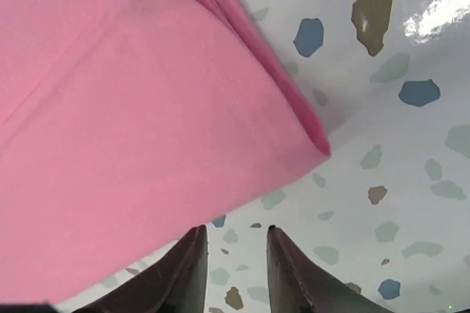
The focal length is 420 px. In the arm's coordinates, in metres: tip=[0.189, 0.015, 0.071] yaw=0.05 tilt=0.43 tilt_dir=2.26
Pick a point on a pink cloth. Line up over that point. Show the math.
Pink cloth: at (94, 102)
Spot straight below the gripper: (271, 155)
Gap right in the picture ≈ -0.093 m
Gap up in the picture ≈ 0.019 m
Picture right, in the arm's axes = (cos(yaw), sin(yaw)) = (cos(0.05), sin(0.05)) = (0.999, 0.050)
Picture up, in the arm's axes = (-sin(yaw), cos(yaw)) = (-0.050, 0.999)
Move = gap right × picture right + gap up × picture up = -0.093 × (0.999, 0.050) + 0.019 × (-0.050, 0.999) = (-0.094, 0.014) m
Target = tip + move = (0.189, 0.015) + (-0.094, 0.014) = (0.095, 0.029) m
Distance to move = √((-0.094)² + 0.014²) = 0.095 m
Lined up already (within 0.02 m)? 0.095 ≥ 0.02, so no
